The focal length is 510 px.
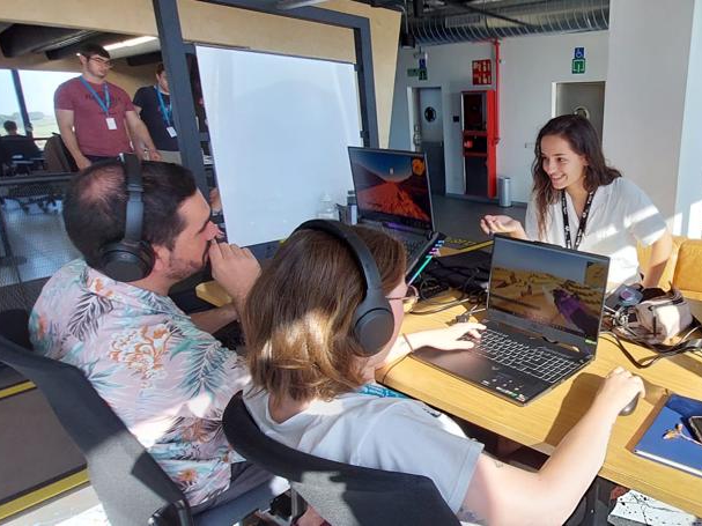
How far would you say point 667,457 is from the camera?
0.95 meters

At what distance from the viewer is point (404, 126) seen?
933cm

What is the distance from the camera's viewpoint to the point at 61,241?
11.6 feet

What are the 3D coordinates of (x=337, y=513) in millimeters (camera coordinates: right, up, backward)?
(-17, -307, -625)

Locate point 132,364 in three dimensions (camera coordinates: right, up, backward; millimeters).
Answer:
(-446, -207, -1036)

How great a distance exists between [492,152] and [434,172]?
1.40 meters

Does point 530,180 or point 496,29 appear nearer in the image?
point 496,29

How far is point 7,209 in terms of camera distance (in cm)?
335

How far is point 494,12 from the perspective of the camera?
619 cm

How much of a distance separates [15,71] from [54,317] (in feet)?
30.8

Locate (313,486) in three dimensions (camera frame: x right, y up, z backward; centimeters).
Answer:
(-4, -27, -61)

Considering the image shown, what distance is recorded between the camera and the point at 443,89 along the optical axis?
8410mm

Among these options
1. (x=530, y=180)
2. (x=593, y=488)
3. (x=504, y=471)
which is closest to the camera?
(x=504, y=471)

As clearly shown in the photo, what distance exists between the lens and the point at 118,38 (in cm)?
736

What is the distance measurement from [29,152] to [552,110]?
8.03 meters

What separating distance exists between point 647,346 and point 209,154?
1.88m

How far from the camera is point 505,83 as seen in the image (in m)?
7.59

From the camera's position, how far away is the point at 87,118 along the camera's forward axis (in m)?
3.97

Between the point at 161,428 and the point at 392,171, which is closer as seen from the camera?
the point at 161,428

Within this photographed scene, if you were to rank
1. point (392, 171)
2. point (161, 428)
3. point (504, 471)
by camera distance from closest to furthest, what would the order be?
point (504, 471), point (161, 428), point (392, 171)

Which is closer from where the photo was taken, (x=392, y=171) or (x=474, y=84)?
(x=392, y=171)

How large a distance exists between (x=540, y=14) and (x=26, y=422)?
6.34 m

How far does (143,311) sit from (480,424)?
2.58 ft
